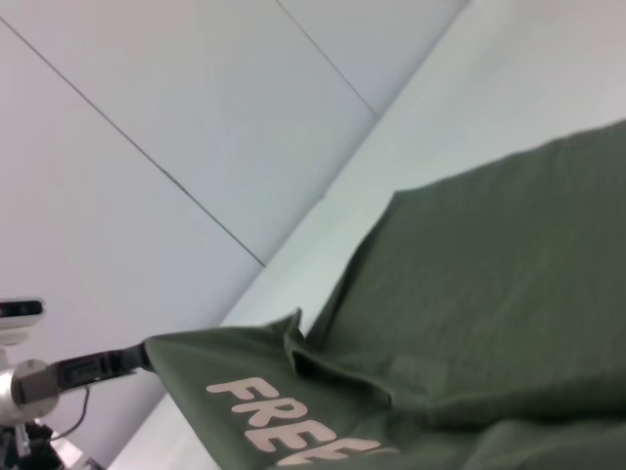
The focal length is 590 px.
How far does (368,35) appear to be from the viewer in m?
1.183

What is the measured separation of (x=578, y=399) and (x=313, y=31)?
93.3cm

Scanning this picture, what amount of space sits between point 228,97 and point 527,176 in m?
0.623

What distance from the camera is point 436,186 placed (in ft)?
2.236

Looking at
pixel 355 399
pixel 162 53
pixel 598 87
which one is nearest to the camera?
pixel 355 399

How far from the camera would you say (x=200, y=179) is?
99.2 centimetres

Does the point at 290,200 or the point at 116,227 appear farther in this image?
the point at 290,200

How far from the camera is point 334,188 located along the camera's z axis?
1.050 meters

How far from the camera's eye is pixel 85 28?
917 mm

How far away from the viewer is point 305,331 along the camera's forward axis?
2.209 feet

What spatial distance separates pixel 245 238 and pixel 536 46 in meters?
0.539

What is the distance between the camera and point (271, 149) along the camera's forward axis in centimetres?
106.0

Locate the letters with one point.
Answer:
(290, 405)

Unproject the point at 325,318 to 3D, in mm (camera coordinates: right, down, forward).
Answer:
(7, 87, 633)

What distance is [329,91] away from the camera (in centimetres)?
112.9

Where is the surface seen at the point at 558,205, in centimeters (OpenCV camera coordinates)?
(19.0, -2.6, 47.1)

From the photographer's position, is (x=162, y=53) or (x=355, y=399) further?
(x=162, y=53)

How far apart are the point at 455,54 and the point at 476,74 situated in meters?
0.200
